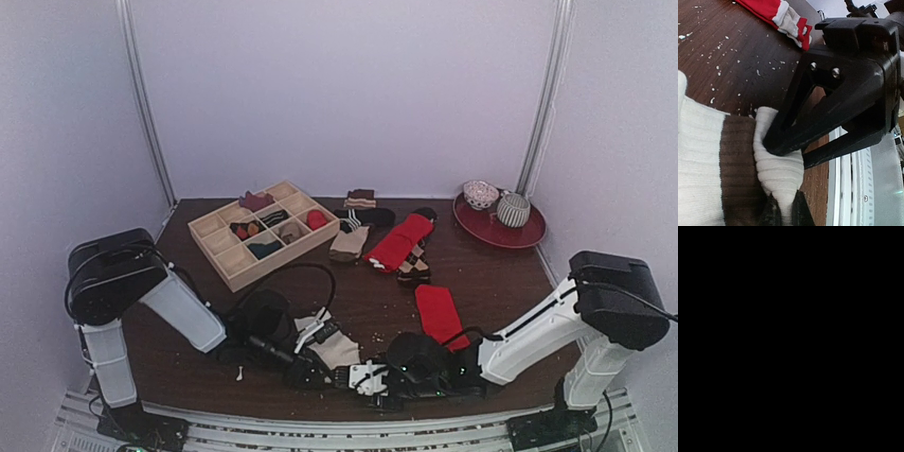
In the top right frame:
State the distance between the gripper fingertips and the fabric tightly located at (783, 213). 20 mm from the fingertips.
